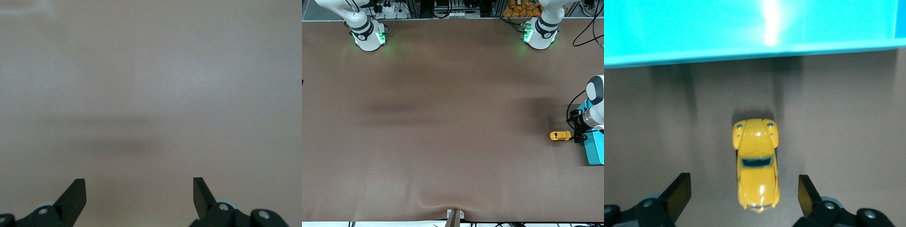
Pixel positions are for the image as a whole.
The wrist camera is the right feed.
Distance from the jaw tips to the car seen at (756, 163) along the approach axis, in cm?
0.8 cm.
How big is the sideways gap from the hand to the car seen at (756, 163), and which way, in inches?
0.4 in to the right.
